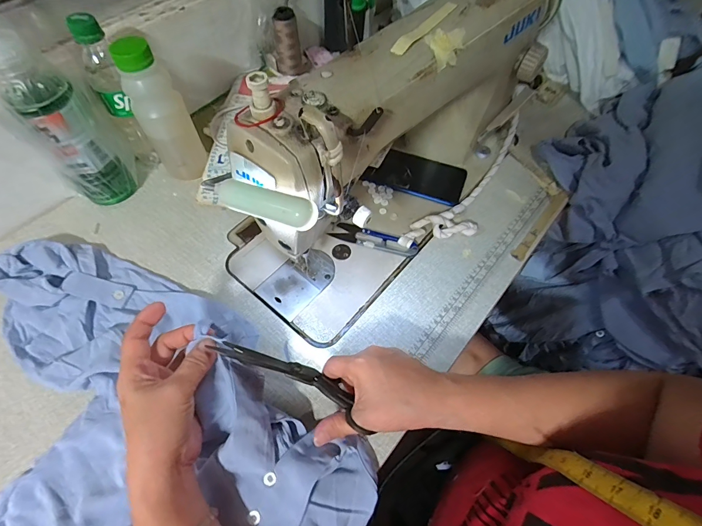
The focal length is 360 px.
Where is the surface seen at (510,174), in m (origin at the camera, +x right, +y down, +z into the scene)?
(0.240, -0.133, 0.538)

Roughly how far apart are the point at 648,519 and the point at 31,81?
601 mm

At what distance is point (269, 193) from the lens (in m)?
0.260

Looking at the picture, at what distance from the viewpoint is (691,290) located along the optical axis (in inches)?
17.34

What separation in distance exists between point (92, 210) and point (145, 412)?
1.163 ft

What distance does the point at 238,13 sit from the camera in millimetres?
546

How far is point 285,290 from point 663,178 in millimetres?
542

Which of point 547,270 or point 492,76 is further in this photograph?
point 547,270

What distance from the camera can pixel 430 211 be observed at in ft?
1.678

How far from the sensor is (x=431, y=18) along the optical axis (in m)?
0.347

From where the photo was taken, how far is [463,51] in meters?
0.354

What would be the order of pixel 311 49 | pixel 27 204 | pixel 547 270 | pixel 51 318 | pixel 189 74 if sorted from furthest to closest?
1. pixel 311 49
2. pixel 547 270
3. pixel 189 74
4. pixel 27 204
5. pixel 51 318

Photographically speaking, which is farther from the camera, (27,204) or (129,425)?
(27,204)

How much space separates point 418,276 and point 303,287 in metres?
0.144

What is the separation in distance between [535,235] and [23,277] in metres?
0.643

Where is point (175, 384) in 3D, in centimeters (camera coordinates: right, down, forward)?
(-13.9, 9.6, 28.3)

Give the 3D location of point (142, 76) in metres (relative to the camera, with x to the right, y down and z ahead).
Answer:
(-0.236, -0.211, 0.405)

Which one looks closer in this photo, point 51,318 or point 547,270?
point 51,318

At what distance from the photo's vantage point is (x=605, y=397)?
0.982 feet

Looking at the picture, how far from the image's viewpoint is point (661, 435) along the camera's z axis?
0.882 feet

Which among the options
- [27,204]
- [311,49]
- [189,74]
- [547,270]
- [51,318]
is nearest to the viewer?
[51,318]

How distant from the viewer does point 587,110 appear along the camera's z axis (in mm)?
633

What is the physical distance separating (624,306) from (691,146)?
23.9cm
